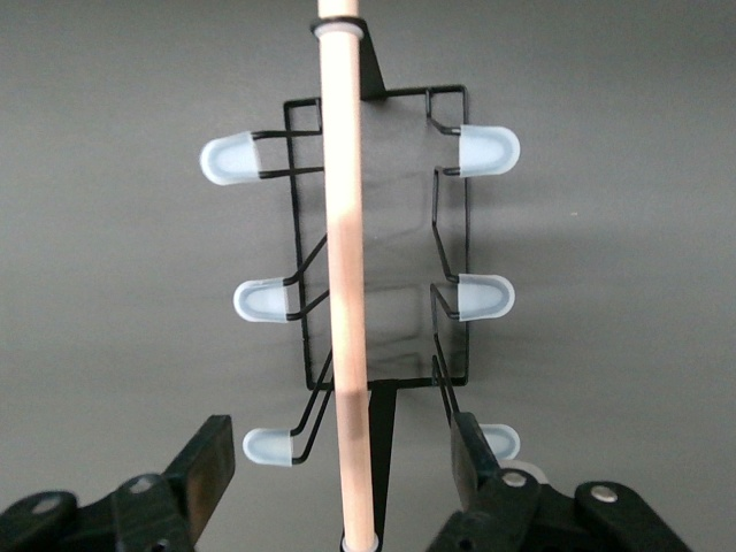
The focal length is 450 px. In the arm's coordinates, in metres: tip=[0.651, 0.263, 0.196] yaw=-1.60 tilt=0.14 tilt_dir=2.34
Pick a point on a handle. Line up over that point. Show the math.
Handle: at (344, 229)
Going straight down, the gripper lands at: (352, 418)
Error right in the picture ≈ -0.001 m
Error up in the picture ≈ 0.080 m
Picture right, in the arm's axes = (cos(yaw), sin(yaw)) = (cos(-1.60), sin(-1.60)) = (-0.029, -1.000)
Picture up, in the arm's axes = (-sin(yaw), cos(yaw)) = (1.000, -0.029)
Move = error right * picture right + error up * picture up = -0.001 * (-0.029, -1.000) + 0.080 * (1.000, -0.029) = (0.080, -0.001) m
Goal = tip + move = (0.651, 0.263) + (0.080, -0.001) = (0.731, 0.262) m
Distance to move = sqrt(0.080^2 + (-0.001)^2) = 0.080 m
Lined up to begin with (within 0.02 m)? 0.080 >= 0.02, so no
